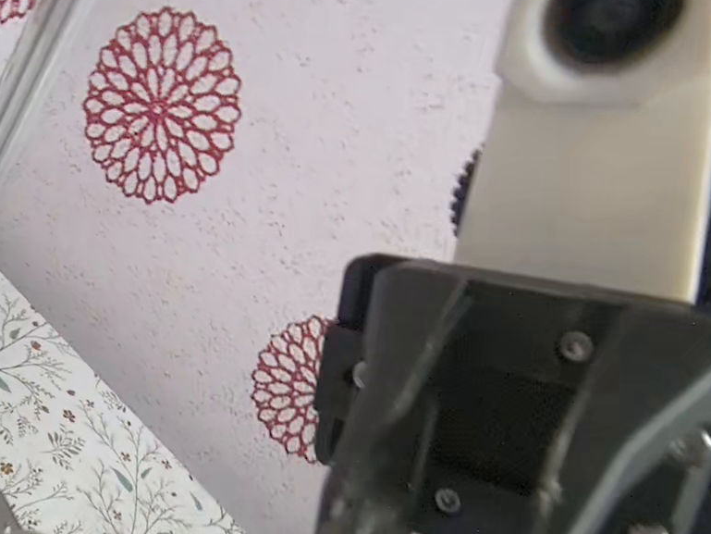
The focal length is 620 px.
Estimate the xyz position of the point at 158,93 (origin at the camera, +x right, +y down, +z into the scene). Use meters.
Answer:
(-0.231, -0.201, 0.752)

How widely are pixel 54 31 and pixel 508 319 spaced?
29.40 inches

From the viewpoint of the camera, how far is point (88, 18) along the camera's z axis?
2.460ft

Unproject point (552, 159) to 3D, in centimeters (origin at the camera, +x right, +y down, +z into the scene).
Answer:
(4.2, -2.2, 18.2)

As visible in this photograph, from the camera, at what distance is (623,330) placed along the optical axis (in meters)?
0.164

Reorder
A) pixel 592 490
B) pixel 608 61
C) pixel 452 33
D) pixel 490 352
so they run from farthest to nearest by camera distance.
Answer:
pixel 452 33 → pixel 490 352 → pixel 608 61 → pixel 592 490

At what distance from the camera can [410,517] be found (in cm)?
18.6

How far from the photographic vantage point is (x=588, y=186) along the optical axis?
0.600 feet

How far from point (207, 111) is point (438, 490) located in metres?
0.636

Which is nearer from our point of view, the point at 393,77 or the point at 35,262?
the point at 393,77

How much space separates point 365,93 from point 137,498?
1.529 ft

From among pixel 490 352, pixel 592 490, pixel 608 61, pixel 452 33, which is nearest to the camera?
pixel 592 490

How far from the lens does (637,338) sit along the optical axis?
16.2 cm

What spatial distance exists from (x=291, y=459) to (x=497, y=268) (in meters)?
0.635

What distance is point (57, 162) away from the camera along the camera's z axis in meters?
0.777

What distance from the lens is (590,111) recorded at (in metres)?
0.174

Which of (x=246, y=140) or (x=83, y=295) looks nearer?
(x=246, y=140)

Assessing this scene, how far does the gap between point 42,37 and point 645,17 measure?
0.761 metres

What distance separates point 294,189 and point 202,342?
0.207 metres

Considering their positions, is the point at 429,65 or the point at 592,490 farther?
the point at 429,65

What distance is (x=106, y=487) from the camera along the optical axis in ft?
1.945

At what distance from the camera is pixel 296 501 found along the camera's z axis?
79.4 cm

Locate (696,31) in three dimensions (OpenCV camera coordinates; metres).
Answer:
(0.056, -0.039, 0.154)
